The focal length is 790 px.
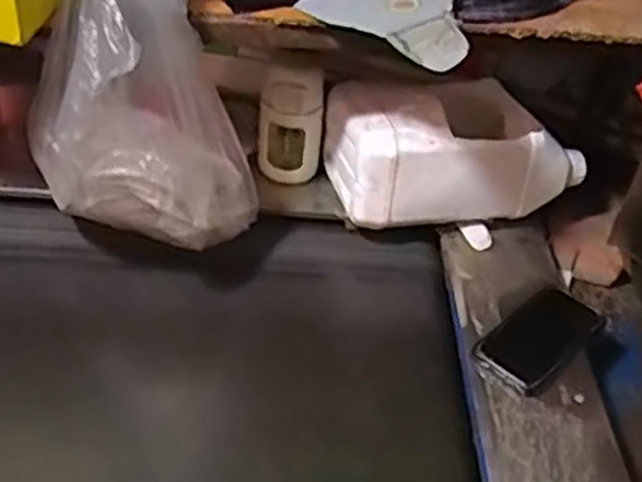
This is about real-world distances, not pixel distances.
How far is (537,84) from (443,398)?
50.9 cm

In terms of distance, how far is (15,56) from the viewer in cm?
106.3

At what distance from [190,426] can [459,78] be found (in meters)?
0.56

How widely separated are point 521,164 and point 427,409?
1.045 ft

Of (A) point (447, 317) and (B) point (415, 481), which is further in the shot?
(A) point (447, 317)

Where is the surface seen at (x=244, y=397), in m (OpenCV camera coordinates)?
(-0.077, 0.157, 0.805)

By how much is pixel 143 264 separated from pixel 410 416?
342 mm

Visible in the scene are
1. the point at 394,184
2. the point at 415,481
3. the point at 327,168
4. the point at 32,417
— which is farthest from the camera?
the point at 327,168

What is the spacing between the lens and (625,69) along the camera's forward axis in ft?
3.39

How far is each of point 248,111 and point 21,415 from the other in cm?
50.5

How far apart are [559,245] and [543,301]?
158mm

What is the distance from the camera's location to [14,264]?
2.911 ft

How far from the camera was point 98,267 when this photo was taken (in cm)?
88.5

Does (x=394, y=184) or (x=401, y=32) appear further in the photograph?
(x=394, y=184)

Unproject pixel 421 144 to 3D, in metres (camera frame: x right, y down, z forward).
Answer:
(0.112, -0.108, 0.878)

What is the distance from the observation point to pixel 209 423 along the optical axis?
79.6 cm

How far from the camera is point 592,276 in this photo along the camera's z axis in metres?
0.98

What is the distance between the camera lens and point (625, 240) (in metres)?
0.96

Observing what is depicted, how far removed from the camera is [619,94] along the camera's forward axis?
1.05 metres

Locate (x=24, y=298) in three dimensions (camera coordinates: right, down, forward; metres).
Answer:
(-0.315, 0.061, 0.860)

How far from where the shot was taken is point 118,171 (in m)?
0.75

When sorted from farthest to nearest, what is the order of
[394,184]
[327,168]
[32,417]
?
[327,168]
[394,184]
[32,417]

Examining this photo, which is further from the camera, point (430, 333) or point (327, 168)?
point (327, 168)
